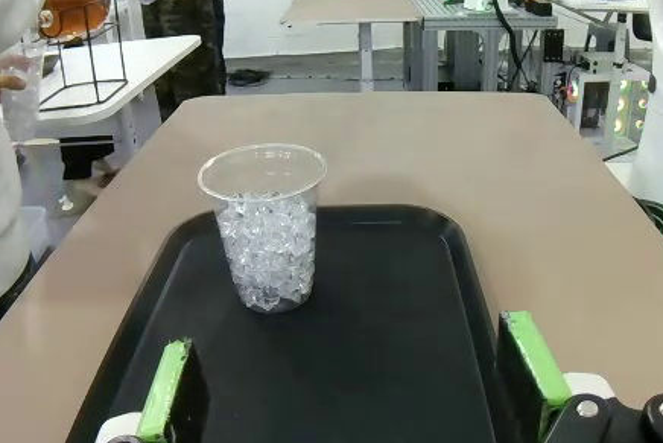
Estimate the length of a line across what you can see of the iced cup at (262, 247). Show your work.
Actual size ≈ 12.8 cm
Endpoints: (262, 143), (262, 311)
Apparent size = 311 - 143 = 168 px
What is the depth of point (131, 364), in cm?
35.0
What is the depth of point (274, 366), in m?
0.358
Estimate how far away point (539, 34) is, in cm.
235.1
